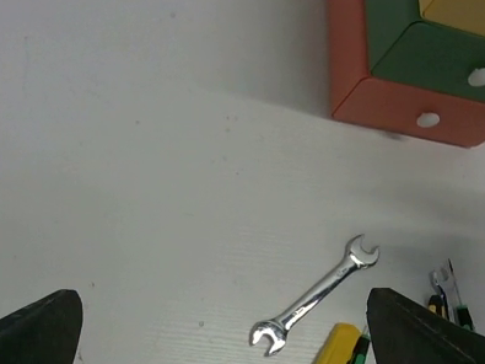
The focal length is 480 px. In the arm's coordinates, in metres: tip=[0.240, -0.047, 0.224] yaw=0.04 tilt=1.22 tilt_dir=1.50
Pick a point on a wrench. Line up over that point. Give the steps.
Wrench: pixel (311, 300)
Where the gripper would land: (147, 360)
Offset right in the image ≈ 0.138 m
Offset up in the image ≈ 0.054 m
Image right, in the arm's axes = (cos(yaw), sin(yaw)) = (cos(0.04), sin(0.04)) = (0.999, 0.040)
Image up, in the arm's axes = (-sin(yaw), cos(yaw)) = (-0.040, 0.999)
Move = offset right × image right + offset up × image up = 0.138 × (0.999, 0.040) + 0.054 × (-0.040, 0.999) = (0.136, 0.059) m
New position = tip + move = (0.240, -0.047) + (0.136, 0.059) = (0.376, 0.012) m
Length of the move = √(0.136² + 0.059²) = 0.148 m
Lined up before moving (within 0.02 m)? 0.148 ≥ 0.02, so no
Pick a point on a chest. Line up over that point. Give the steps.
Chest: pixel (373, 54)
Where the gripper would land: (147, 360)
Offset right in the image ≈ 0.172 m
Offset up in the image ≈ 0.256 m
Image right, in the arm's axes = (cos(yaw), sin(yaw)) = (cos(0.04), sin(0.04)) = (0.999, 0.040)
Image up, in the arm's axes = (-sin(yaw), cos(yaw)) = (-0.040, 0.999)
Move = offset right × image right + offset up × image up = 0.172 × (0.999, 0.040) + 0.256 × (-0.040, 0.999) = (0.162, 0.263) m
New position = tip + move = (0.240, -0.047) + (0.162, 0.263) = (0.402, 0.216) m
Length of the move = √(0.162² + 0.263²) = 0.309 m
Lined up before moving (within 0.02 m)? 0.309 ≥ 0.02, so no
